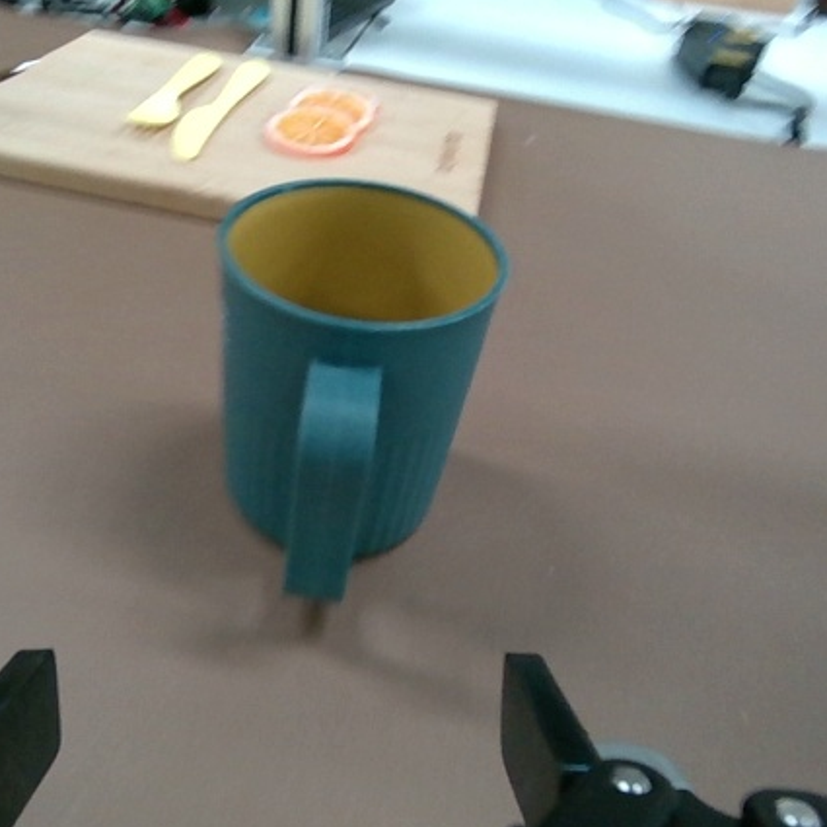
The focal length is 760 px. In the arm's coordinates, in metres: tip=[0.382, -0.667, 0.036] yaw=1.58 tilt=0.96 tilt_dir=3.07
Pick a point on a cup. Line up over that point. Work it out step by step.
Cup: at (355, 374)
Spot straight below the gripper: (270, 779)
Offset right in the image ~ 0.015 m
Offset up in the image ~ 0.068 m
Image right, in the arm's axes = (cos(yaw), sin(yaw)) = (cos(1.58), sin(1.58)) = (-0.009, 1.000)
Image up, in the arm's axes = (-sin(yaw), cos(yaw)) = (-1.000, -0.009)
Move = offset right * image right + offset up * image up = 0.015 * (-0.009, 1.000) + 0.068 * (-1.000, -0.009) = (-0.068, 0.014) m
Target = tip + move = (0.382, -0.667) + (-0.068, 0.014) = (0.314, -0.653) m
Distance to move = sqrt((-0.068)**2 + 0.014**2) = 0.069 m
Lined up before the move (within 0.02 m)? 0.069 >= 0.02, so no
